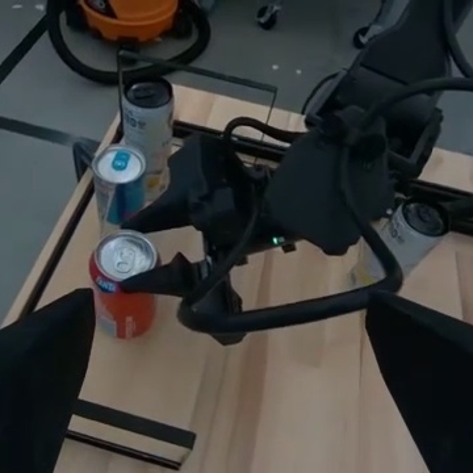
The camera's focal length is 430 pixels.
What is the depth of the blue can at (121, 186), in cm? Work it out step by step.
Actual size ≈ 5.0 cm
Edge pixels: (95, 190), (144, 183)
Size in pixels = √((144 − 95)² + (190 − 183)²) = 49 px
Depth = focal length × actual size / size in pixels = 430 × 5.0 / 49 = 43.9 cm
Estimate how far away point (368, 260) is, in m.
0.521
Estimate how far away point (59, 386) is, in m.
0.085
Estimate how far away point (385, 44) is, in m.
0.291
